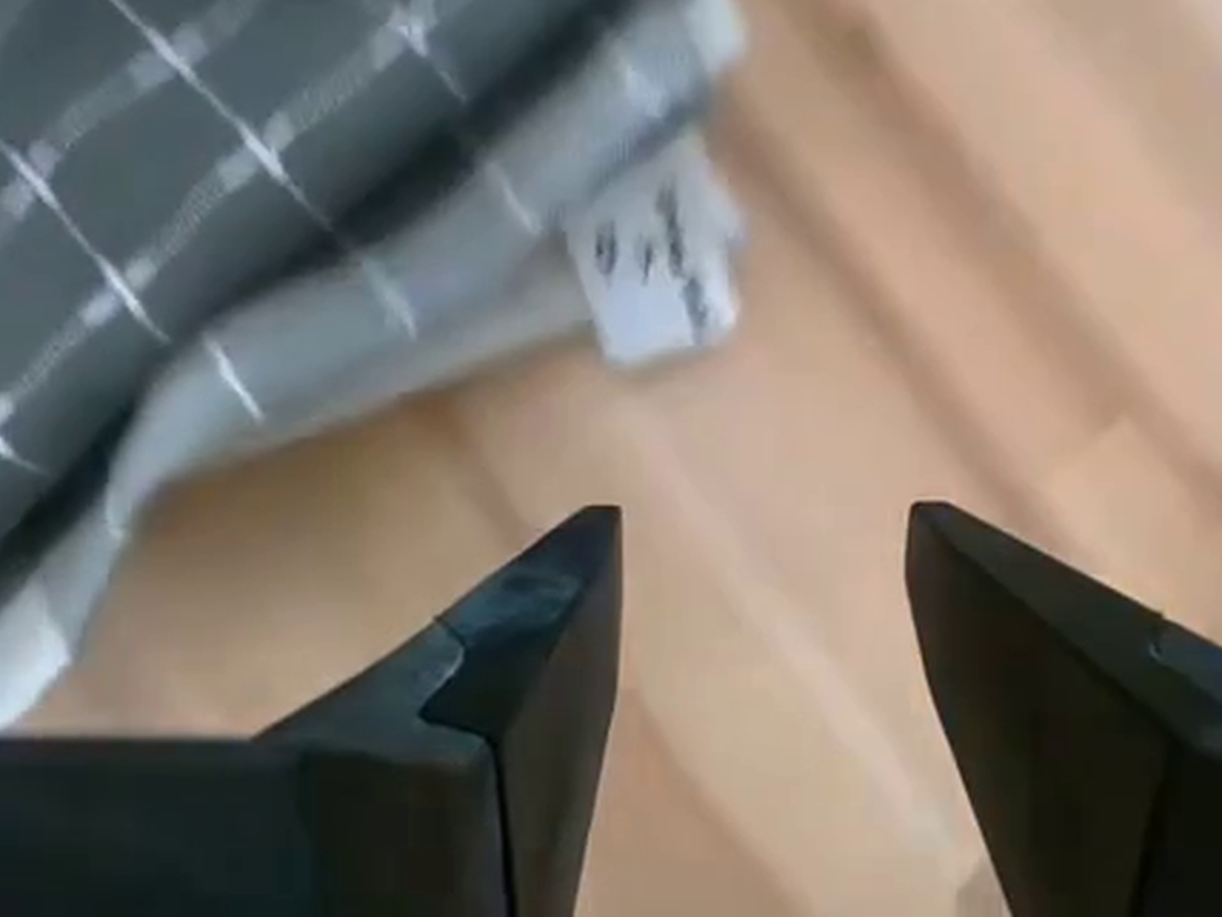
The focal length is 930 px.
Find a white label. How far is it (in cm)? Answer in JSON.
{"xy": [658, 261], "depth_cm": 26.9}
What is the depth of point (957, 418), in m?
0.270
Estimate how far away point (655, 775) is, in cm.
25.3
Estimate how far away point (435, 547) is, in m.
0.256
